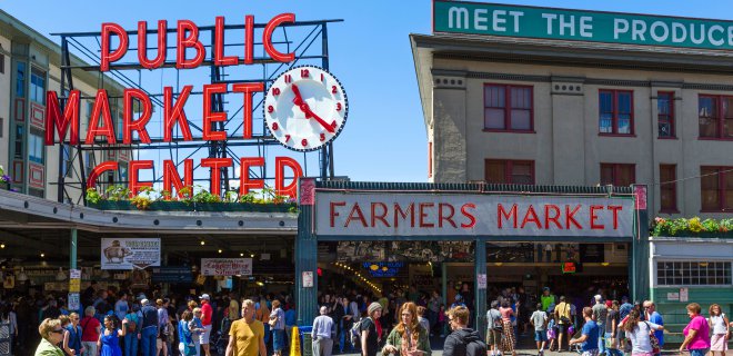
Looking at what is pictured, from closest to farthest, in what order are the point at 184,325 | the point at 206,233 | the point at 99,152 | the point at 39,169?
the point at 184,325 < the point at 206,233 < the point at 39,169 < the point at 99,152

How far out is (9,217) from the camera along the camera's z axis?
24672 millimetres

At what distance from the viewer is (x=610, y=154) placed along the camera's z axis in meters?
33.3

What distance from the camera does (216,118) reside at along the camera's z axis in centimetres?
3719

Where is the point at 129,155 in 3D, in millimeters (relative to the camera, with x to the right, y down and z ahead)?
(-14276, -1371, 56812)

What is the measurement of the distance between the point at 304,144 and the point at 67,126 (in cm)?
1012

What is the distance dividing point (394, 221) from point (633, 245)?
300 inches

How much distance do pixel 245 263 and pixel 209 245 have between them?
11.7 feet

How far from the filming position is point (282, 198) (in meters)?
28.9

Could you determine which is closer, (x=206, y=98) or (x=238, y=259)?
(x=238, y=259)

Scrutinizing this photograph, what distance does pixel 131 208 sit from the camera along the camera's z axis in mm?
28094

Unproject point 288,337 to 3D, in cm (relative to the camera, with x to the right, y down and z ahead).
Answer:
(-229, 467, 2766)

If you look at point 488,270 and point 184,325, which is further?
point 488,270

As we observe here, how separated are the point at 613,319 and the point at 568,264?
915 cm

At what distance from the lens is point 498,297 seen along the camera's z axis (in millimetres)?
30188

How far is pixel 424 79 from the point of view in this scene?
121 ft

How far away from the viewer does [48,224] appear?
2588cm

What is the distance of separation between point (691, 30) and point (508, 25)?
22.5ft

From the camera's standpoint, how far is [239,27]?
38.6 meters

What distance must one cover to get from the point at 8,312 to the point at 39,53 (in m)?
23.5

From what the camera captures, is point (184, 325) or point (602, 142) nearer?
point (184, 325)

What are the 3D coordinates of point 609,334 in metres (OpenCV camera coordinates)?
(5.89, 3.79, 22.91)

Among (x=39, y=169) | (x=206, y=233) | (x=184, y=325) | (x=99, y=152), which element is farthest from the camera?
(x=99, y=152)
